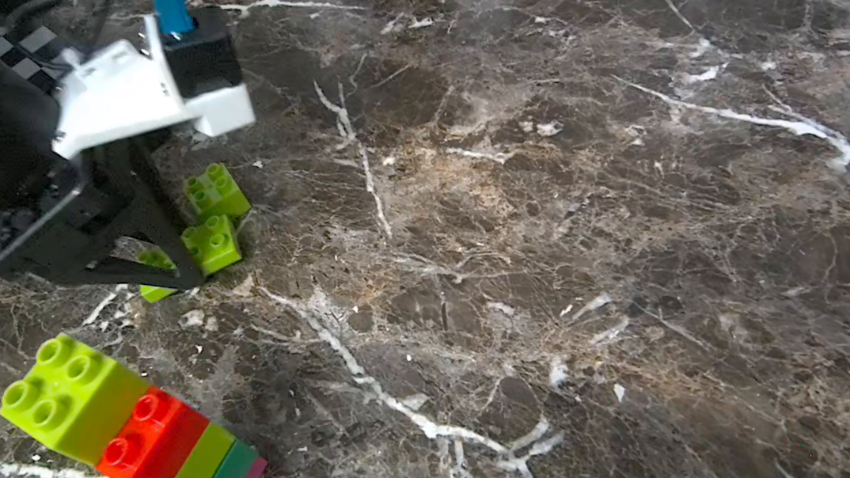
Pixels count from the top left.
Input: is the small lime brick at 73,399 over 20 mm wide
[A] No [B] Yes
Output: B
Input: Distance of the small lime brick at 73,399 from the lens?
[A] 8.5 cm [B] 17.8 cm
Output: B
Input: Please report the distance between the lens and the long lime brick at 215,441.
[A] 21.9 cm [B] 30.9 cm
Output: A
